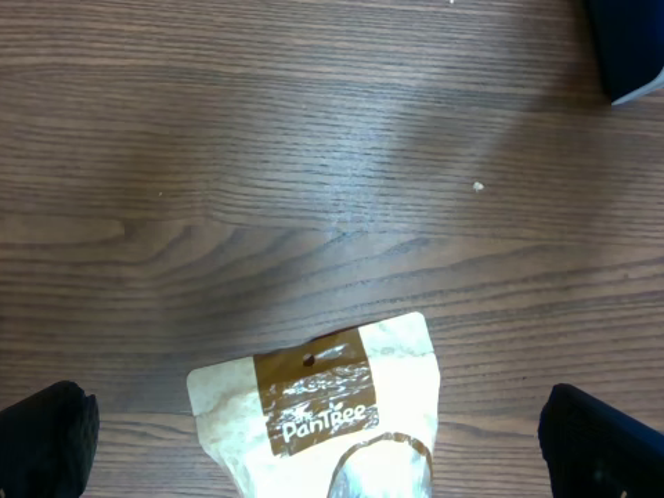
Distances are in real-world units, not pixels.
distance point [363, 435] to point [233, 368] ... 9.1 centimeters.
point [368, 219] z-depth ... 28.1 centimeters.
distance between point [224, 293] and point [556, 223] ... 21.7 centimeters.
